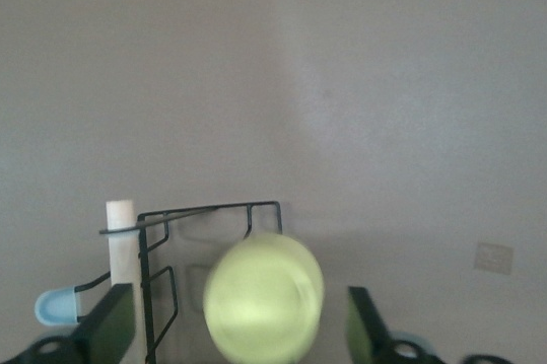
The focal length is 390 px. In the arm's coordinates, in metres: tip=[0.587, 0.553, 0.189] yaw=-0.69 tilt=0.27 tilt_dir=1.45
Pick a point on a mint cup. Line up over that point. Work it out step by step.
Mint cup: pixel (263, 292)
Spot straight below the gripper: (260, 276)
Offset right in the picture ≈ 0.002 m
Offset up in the picture ≈ -0.007 m
Picture right, in the arm's axes = (cos(yaw), sin(yaw)) = (cos(-0.69), sin(-0.69)) = (0.771, -0.637)
Picture up, in the arm's axes = (-sin(yaw), cos(yaw)) = (0.637, 0.771)
Move = offset right × picture right + offset up × picture up = 0.002 × (0.771, -0.637) + (-0.007) × (0.637, 0.771) = (-0.003, -0.007) m
New position = tip + move = (0.587, 0.553) + (-0.003, -0.007) = (0.584, 0.546) m
Distance to move = √((-0.003)² + (-0.007)²) = 0.008 m
Lined up to begin with (within 0.02 m)? 0.008 < 0.02, so yes
